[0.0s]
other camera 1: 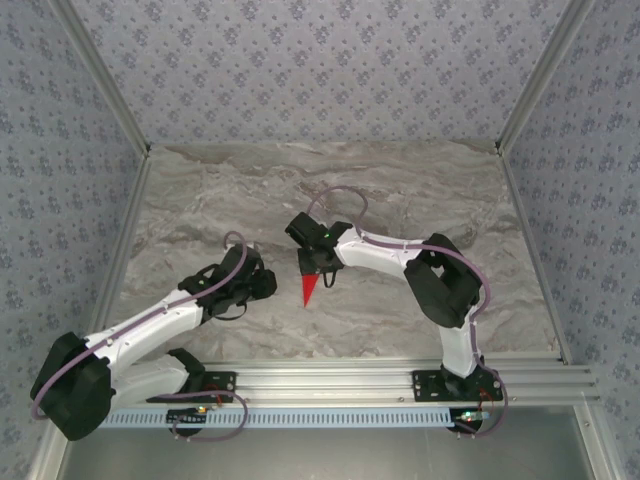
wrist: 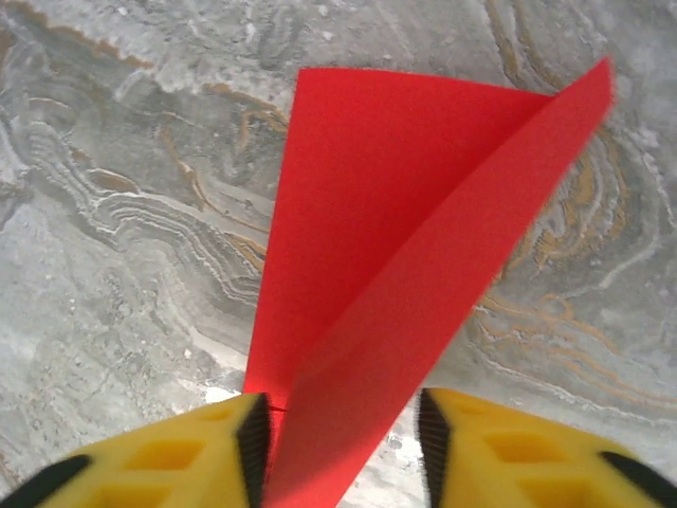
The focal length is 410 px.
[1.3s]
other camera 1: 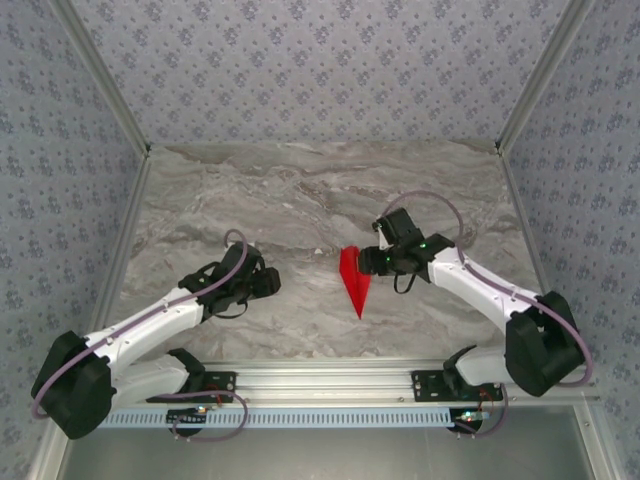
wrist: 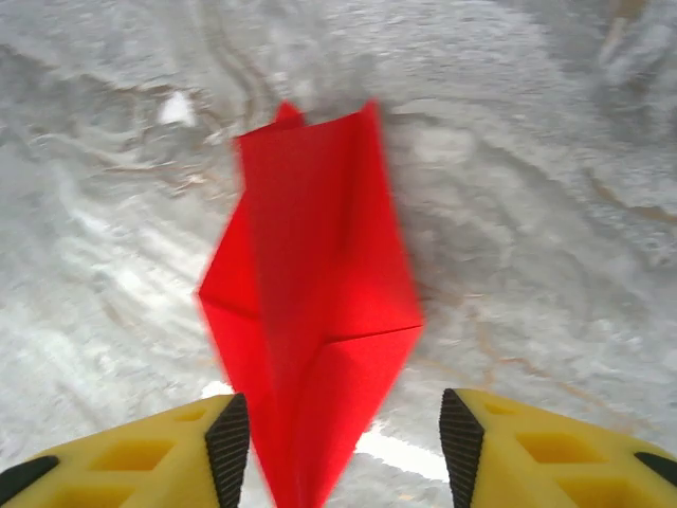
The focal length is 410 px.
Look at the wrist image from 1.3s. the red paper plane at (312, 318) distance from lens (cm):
16.6
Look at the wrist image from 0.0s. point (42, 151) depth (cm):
12.6
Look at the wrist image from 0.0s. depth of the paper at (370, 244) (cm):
11.4
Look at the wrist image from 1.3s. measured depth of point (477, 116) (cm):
16.8
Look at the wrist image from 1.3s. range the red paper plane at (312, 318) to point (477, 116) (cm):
10.6
